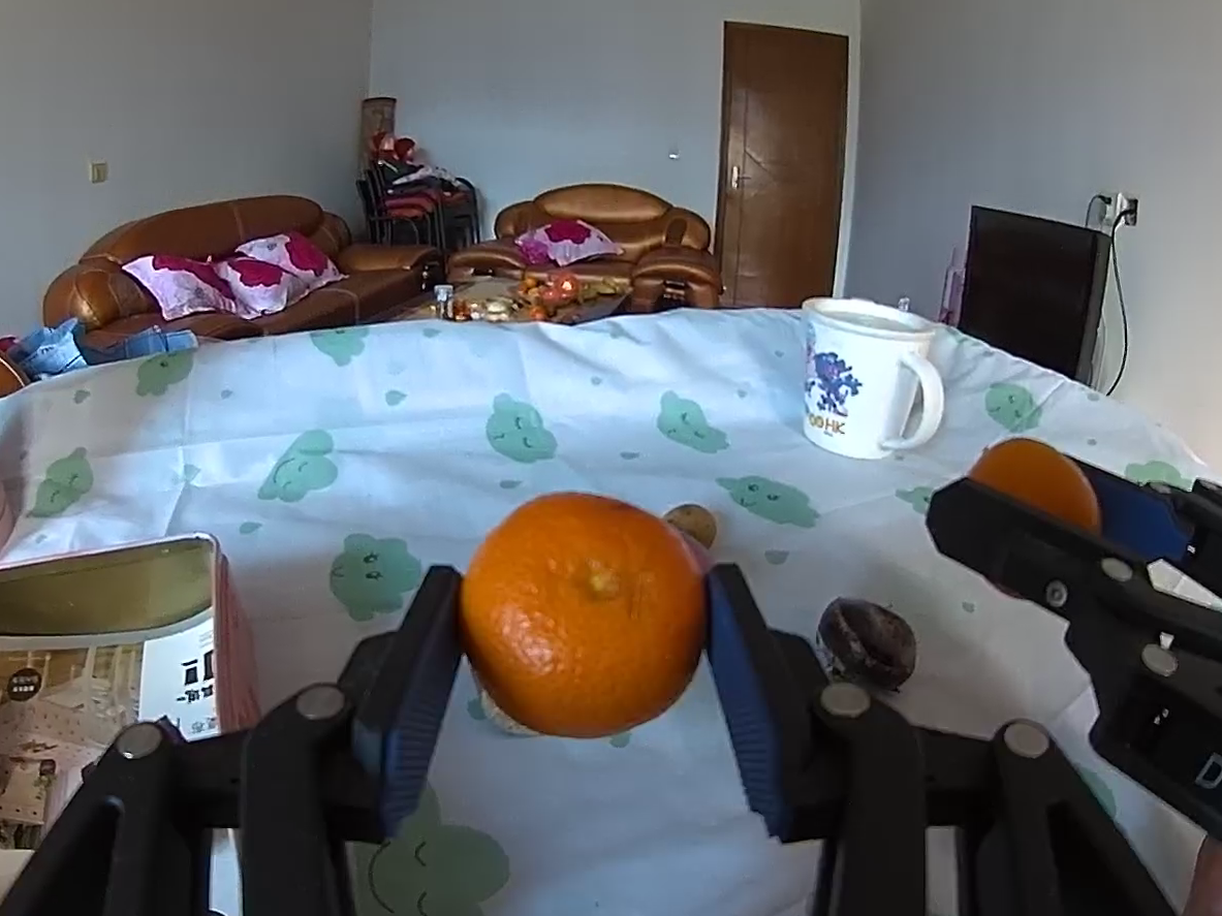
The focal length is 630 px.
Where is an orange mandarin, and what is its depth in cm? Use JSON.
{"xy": [582, 611], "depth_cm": 9.8}
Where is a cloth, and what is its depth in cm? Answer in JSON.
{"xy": [437, 439], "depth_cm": 40.5}
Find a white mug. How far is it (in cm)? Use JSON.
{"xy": [866, 377], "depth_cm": 38.6}
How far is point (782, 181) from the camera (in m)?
3.964
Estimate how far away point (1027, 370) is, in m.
0.442
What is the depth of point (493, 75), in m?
3.967
